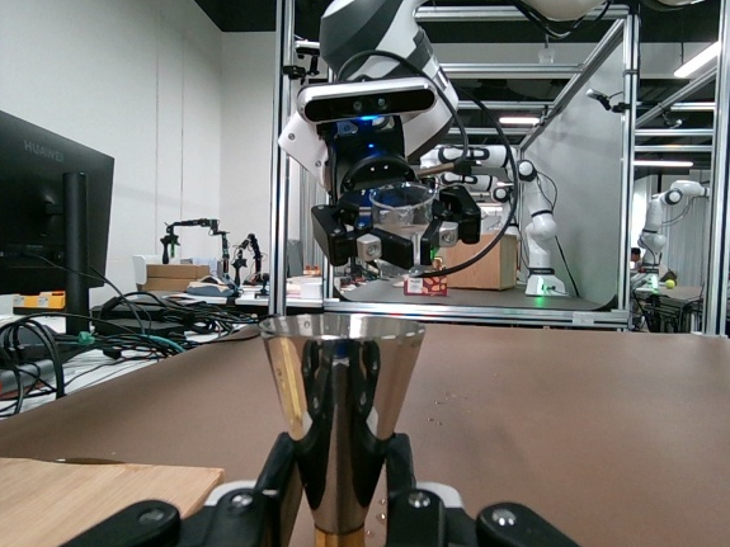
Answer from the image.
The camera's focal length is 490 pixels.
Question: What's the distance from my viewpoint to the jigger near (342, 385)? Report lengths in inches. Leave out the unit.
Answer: 4.6

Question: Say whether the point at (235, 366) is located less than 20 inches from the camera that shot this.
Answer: no

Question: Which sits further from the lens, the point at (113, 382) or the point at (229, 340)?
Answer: point at (229, 340)

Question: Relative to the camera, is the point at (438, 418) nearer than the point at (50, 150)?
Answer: yes

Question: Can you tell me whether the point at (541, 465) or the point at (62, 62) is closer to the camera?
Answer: point at (541, 465)

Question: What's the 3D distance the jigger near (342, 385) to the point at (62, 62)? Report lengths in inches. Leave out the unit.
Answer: 153.7

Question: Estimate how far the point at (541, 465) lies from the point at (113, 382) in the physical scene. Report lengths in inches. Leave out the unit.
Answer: 22.4

